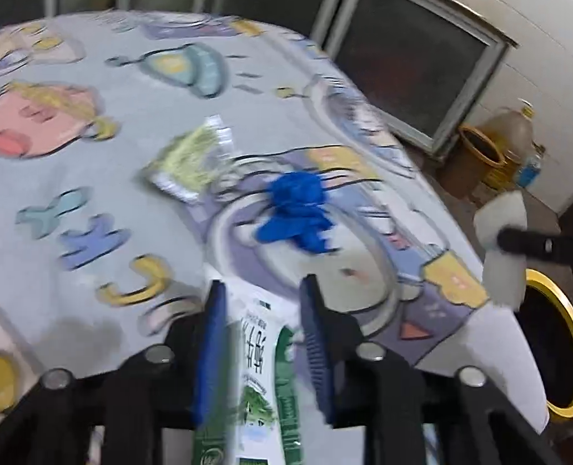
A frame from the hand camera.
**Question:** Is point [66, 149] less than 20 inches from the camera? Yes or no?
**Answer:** Yes.

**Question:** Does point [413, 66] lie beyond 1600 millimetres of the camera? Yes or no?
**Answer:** No.

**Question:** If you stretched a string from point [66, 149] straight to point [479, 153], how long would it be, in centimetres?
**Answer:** 144.7 centimetres.

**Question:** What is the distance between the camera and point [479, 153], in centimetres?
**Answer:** 125.6 centimetres.

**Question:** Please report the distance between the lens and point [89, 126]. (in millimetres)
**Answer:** 305 millimetres.

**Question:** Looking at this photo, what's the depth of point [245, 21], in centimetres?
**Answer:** 60.1 centimetres.

